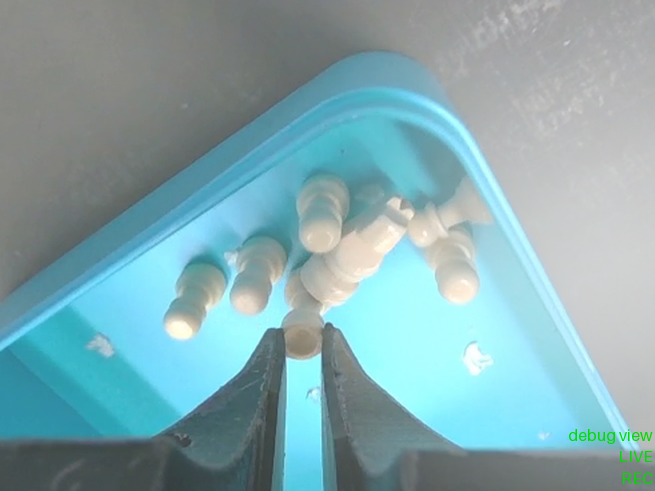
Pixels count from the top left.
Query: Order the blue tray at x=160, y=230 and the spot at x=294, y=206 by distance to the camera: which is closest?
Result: the blue tray at x=160, y=230
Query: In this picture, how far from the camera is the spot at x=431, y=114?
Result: 0.093 m
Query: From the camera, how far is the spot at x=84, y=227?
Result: 0.174 m
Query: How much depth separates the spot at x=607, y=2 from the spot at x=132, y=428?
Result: 0.079 m
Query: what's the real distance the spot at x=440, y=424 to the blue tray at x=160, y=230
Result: 0.140 m
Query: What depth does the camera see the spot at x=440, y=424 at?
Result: 0.198 m
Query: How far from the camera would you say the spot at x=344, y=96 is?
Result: 0.096 m
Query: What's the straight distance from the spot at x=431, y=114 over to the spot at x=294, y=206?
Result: 0.075 m
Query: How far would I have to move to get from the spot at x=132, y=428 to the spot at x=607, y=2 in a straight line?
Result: 0.219 m
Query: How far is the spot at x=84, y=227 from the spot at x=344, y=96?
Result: 0.116 m
